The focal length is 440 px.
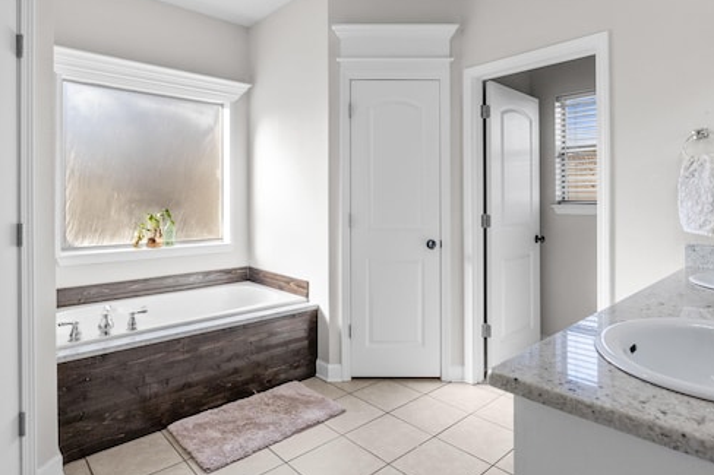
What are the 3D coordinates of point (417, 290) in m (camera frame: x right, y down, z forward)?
(0.41, 0.34, 2.90)

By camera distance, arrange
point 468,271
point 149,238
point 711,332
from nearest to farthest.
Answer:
point 711,332 → point 468,271 → point 149,238

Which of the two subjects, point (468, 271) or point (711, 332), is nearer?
point (711, 332)

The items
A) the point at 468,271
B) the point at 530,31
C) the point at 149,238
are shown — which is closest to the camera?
the point at 530,31

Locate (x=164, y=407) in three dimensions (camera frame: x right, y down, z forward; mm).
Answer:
(-1009, 886, 2404)

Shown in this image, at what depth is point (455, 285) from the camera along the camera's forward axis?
2.86 m

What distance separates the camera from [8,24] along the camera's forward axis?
166 cm

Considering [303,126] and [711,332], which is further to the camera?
[303,126]

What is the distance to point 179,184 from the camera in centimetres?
350

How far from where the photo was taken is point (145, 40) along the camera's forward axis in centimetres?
314

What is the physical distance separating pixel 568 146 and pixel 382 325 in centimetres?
192

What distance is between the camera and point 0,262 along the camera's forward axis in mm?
1687

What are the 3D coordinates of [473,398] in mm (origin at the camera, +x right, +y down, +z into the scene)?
(704, 960, 2675)

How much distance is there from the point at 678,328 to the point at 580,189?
7.80ft

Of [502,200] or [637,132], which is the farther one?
[502,200]

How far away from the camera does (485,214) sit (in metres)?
2.80

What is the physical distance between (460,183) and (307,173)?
3.46ft

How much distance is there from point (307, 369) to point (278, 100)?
1.99 meters

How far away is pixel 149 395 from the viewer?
2.35 meters

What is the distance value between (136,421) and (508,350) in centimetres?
227

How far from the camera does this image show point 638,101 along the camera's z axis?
198cm

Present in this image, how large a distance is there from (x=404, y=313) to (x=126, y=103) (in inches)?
99.0

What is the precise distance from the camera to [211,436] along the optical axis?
2298mm
